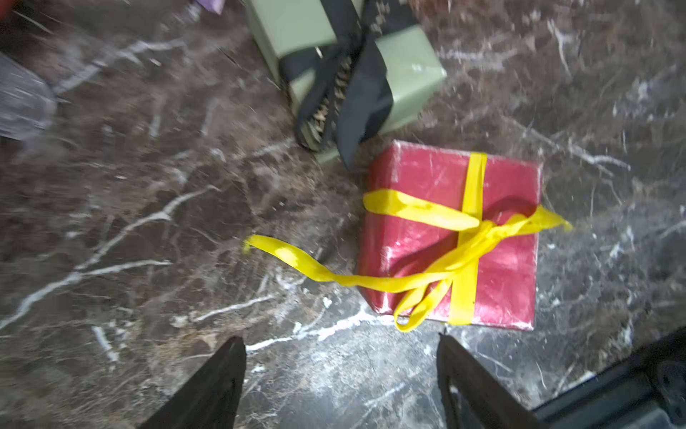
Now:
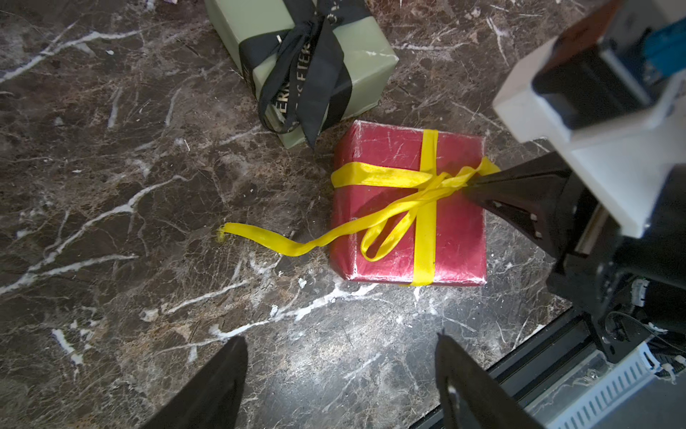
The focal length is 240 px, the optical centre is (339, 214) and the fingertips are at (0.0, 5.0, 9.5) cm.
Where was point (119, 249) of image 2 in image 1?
[154, 255]
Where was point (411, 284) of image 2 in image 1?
[446, 323]
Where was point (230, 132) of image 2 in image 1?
[264, 143]
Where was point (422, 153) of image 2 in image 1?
[467, 180]
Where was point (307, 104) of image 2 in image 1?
[345, 124]
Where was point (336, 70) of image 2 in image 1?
[377, 88]
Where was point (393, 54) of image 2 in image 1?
[439, 66]
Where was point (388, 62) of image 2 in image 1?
[434, 76]
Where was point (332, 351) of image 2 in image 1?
[354, 376]
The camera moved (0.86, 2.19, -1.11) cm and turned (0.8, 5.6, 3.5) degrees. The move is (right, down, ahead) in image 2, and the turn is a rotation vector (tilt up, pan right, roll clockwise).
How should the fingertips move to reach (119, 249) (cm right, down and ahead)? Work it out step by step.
Same point in image 1: (154, 255)
Lens distortion: small
Without the rotation = (154, 255) rotated by (-0.8, -5.6, -3.5) degrees = (116, 275)
Disparity in y = 275 − 249 = 26 px
Pixels from centre = 275 − 214 = 61 px
Depth = (focal length × move down − pixels from centre × move ahead) / disparity = (240 × 2.19 − 61 × (-1.11)) / 26 = (525.6 − (-67.71)) / 26 = 593.31 / 26 = 22.8 cm
Right of the camera ≈ -21.0 cm
Down from the camera ≈ 3.1 cm
From the fingertips = (right, down, depth) − fingertips = (-21.0, 3.1, 22.8) − (0.0, 5.0, 9.5) = (-21.0, -1.9, 13.3) cm
Would closing now pinch that exact spot? no
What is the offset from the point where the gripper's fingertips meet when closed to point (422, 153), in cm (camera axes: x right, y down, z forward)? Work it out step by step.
Same point in image 1: (467, 180)
Lens distortion: small, but non-square pixels can throw off triangulation
Depth by eye ≈ 21.5 cm
Right of the camera ≈ 7.4 cm
Down from the camera ≈ -5.1 cm
From the fingertips = (right, down, depth) − fingertips = (7.4, -5.1, 21.5) − (0.0, 5.0, 9.5) = (7.4, -10.1, 12.0) cm
Would closing now pinch that exact spot? no
